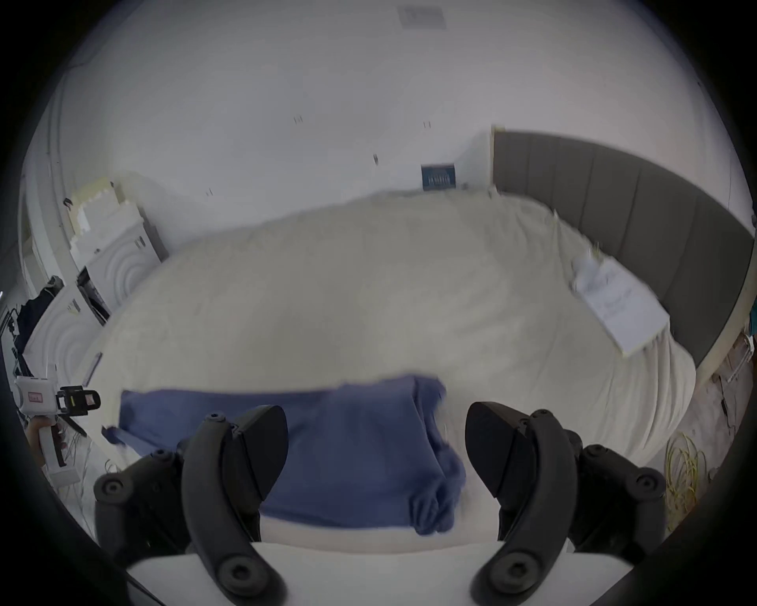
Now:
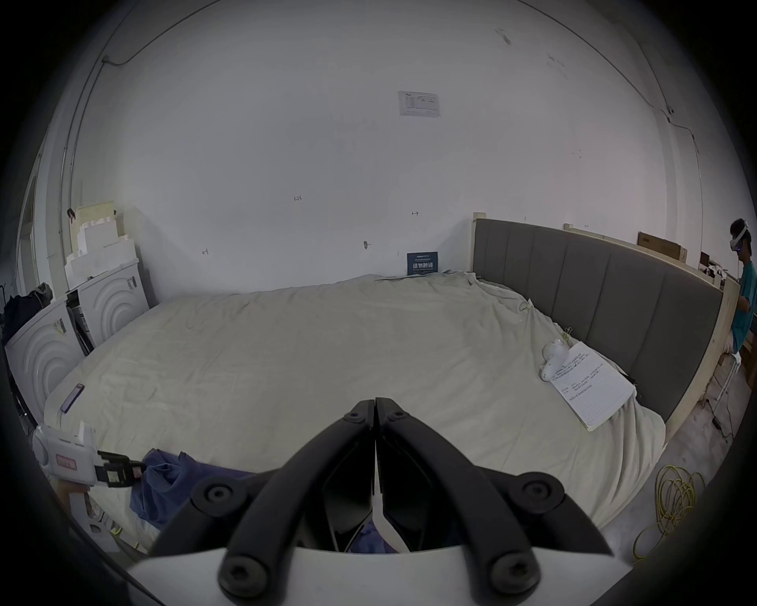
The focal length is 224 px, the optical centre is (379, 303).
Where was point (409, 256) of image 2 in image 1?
[424, 169]
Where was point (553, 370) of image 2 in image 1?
[584, 283]
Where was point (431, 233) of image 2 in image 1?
[446, 145]
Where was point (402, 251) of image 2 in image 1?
[415, 164]
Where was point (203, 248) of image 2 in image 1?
[205, 190]
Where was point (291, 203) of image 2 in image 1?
[291, 127]
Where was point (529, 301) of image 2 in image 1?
[555, 212]
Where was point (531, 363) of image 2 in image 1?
[560, 273]
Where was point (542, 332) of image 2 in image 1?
[570, 243]
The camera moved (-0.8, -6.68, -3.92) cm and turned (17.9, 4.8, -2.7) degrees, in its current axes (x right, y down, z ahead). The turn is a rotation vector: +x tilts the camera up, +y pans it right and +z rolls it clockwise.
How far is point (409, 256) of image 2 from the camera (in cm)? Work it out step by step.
Match in image 1: (424, 169)
Lens distortion: too large to triangulate
Depth by eye ~ 122.1 cm
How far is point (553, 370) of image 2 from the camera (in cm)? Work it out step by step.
Match in image 1: (584, 283)
Lens distortion: too large to triangulate
Depth by eye ~ 39.6 cm
